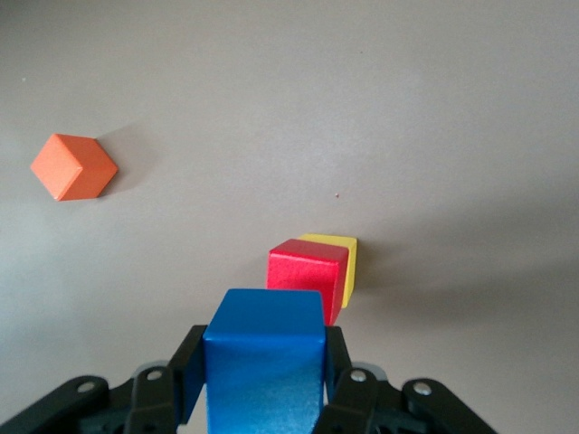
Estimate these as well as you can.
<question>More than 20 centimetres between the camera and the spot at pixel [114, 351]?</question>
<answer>yep</answer>
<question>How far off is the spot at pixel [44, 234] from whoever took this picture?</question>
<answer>42.7 centimetres</answer>
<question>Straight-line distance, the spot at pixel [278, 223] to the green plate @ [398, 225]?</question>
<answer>green plate not visible</answer>
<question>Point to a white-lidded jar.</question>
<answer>not in frame</answer>
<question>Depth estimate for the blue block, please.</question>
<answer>14.2 centimetres</answer>
